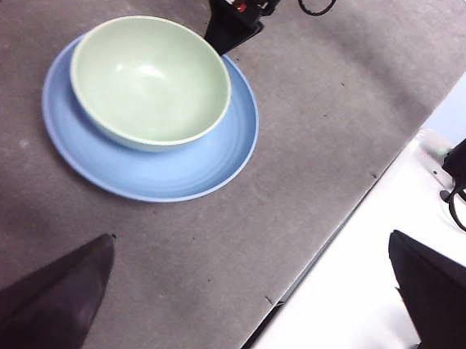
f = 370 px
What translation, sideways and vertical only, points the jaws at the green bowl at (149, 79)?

left 11.9 cm, then up 0.1 cm

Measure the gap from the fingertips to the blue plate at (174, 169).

approx. 28.1 cm

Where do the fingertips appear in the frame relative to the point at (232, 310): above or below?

above

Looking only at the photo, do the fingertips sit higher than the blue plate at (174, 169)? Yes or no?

no

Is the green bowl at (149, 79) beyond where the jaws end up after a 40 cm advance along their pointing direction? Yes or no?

no

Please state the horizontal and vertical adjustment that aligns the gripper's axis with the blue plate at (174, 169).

left 8.4 cm, then down 8.2 cm

